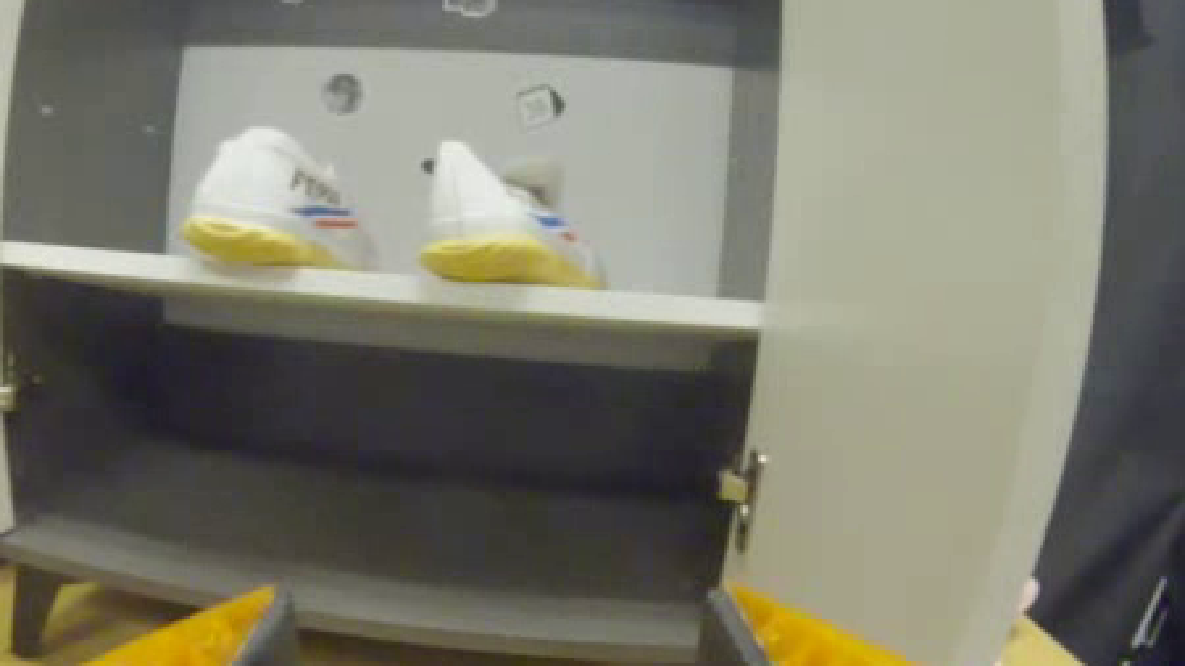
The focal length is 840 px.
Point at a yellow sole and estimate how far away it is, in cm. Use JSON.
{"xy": [501, 256], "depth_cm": 43.2}
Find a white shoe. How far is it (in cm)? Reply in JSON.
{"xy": [267, 204], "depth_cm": 44.3}
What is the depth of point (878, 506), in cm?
25.4
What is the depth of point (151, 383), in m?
0.666
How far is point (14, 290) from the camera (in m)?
0.479
